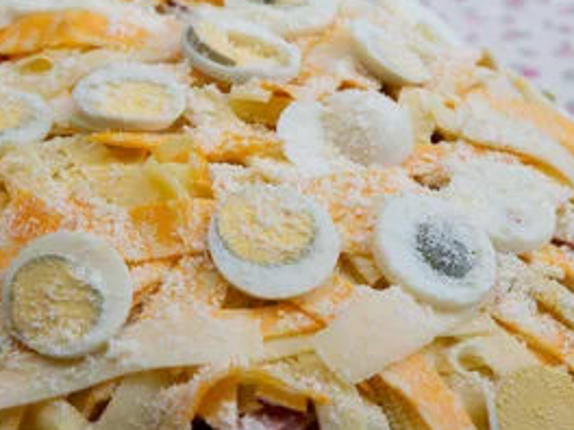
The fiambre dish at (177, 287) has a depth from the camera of 618 millimetres.
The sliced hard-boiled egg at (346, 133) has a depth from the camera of 674 millimetres.
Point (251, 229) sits 627 millimetres from the camera.
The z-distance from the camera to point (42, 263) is 615 millimetres.
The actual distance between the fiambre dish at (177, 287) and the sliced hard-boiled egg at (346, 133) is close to 95 millimetres.
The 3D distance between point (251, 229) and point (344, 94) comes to 83 millimetres.
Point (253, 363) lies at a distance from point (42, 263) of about 75 millimetres.
